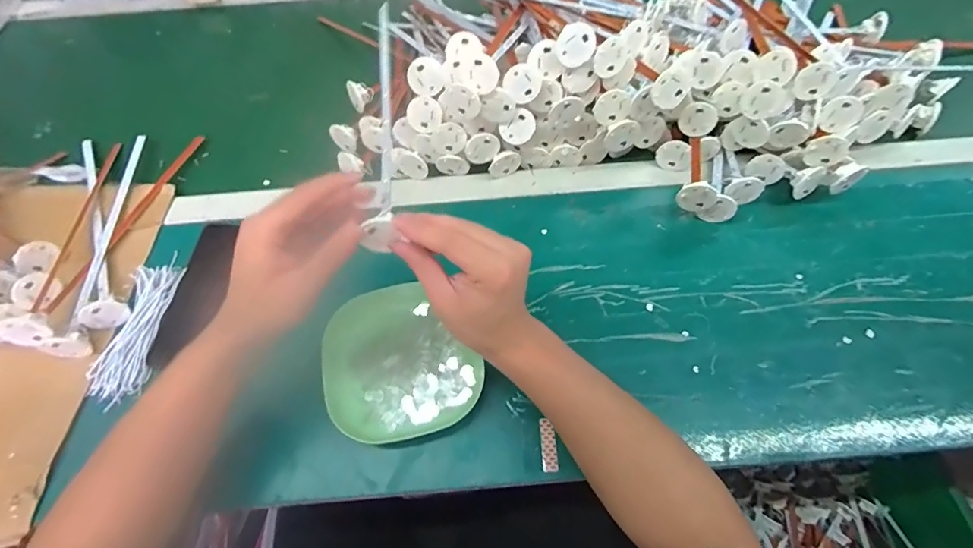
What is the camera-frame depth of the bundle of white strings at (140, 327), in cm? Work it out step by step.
Edges: (176, 252), (103, 411)
Physical size across the view ≈ 17.7 cm
Size in the image = √((176 − 103)² + (411 − 252)²) = 175 px
Focal length ≈ 460 px
Depth = focal length × physical size ÷ size in the image = 460 × 17.7 ÷ 175 = 46.5 cm
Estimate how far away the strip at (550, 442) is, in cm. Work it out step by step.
Edges: (546, 418), (551, 472)
Physical size across the view ≈ 4.9 cm
Size in the image = √((551 − 546)² + (472 − 418)²) = 54 px
Depth = focal length × physical size ÷ size in the image = 460 × 4.9 ÷ 54 = 41.7 cm
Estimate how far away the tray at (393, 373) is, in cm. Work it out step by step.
Edges: (403, 283), (403, 441)
Physical size across the view ≈ 15.2 cm
Size in the image = 441 − 283 = 158 px
Depth = focal length × physical size ÷ size in the image = 460 × 15.2 ÷ 158 = 44.3 cm
